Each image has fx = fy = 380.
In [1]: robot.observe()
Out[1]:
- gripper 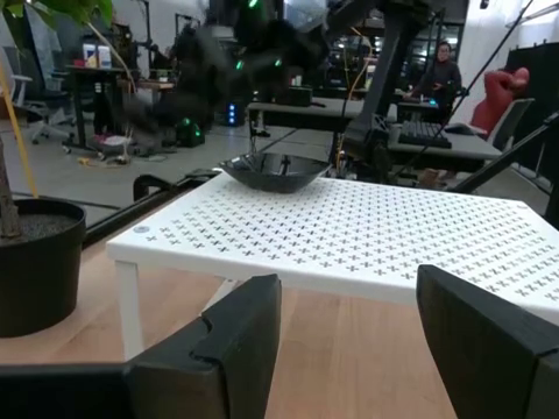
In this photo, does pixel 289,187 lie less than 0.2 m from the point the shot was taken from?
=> No
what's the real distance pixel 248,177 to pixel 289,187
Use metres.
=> 0.04
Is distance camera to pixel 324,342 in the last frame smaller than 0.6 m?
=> Yes
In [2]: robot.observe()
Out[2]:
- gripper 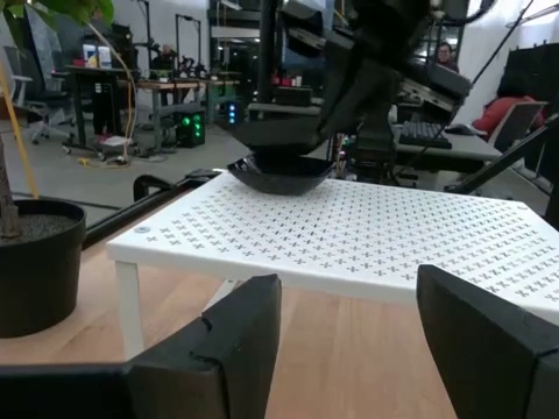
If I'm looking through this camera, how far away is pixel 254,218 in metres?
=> 0.30
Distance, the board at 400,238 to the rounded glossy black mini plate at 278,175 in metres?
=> 0.14
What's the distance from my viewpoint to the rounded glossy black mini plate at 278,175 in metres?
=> 0.36
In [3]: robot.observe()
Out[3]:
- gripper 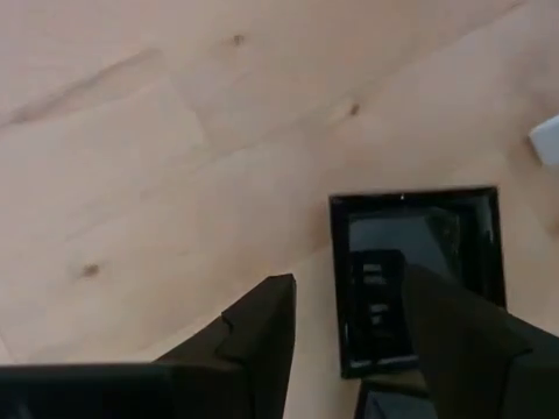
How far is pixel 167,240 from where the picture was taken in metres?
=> 0.14
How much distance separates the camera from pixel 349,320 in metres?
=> 0.13
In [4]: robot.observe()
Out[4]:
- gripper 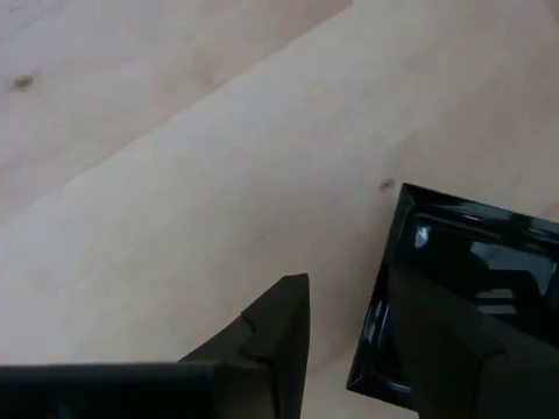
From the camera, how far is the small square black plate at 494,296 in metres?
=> 0.10
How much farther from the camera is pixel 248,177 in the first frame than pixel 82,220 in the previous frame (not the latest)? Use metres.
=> 0.19
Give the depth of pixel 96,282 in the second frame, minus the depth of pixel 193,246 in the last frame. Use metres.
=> 0.34
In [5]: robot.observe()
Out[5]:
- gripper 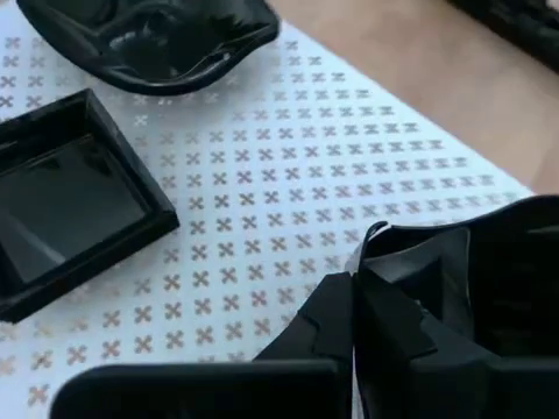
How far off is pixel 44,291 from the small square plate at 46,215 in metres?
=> 0.03
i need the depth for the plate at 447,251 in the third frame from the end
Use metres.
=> 0.14
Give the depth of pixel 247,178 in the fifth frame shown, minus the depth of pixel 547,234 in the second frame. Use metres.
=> -0.11
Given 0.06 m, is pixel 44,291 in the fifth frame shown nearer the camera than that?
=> No
